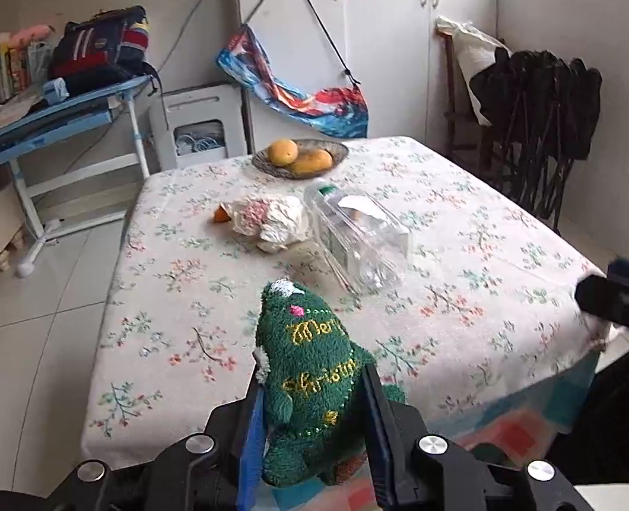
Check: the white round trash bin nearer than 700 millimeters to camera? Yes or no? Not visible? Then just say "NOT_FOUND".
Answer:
NOT_FOUND
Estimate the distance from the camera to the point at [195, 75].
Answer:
1380 millimeters
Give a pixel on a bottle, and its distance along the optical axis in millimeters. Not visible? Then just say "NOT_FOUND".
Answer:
[361, 241], 283 millimeters
